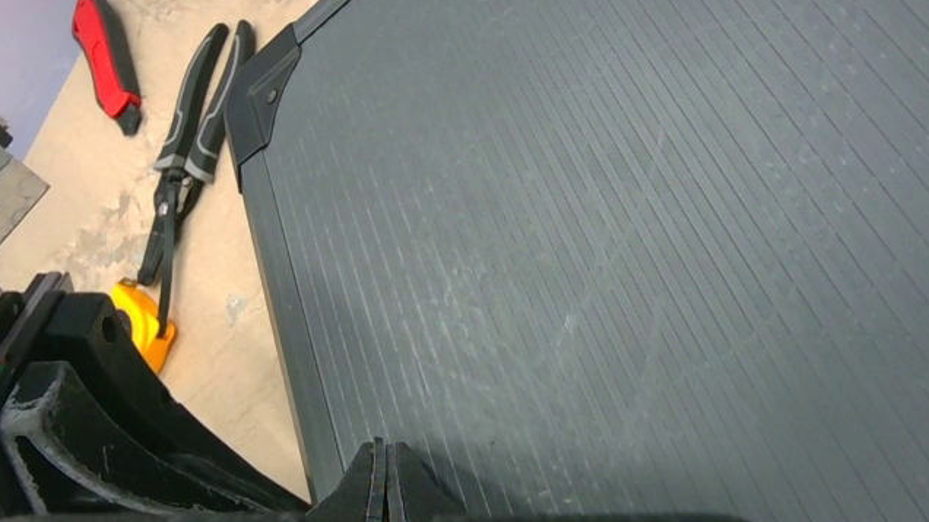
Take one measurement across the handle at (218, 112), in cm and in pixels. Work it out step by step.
Real size ≈ 10.3 cm
Edge pixels: (197, 178), (247, 22)
Size in the image = √((247 - 197)² + (178 - 22)²) = 164 px
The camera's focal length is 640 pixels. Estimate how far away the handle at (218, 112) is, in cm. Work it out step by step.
Depth = focal length · real size / size in the image = 640 · 10.3 / 164 = 40.2 cm
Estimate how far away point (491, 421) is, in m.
0.139
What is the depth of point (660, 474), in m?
0.114
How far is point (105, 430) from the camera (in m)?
0.169
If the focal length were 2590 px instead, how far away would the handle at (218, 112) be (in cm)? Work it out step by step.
Depth = focal length · real size / size in the image = 2590 · 10.3 / 164 = 162.7 cm
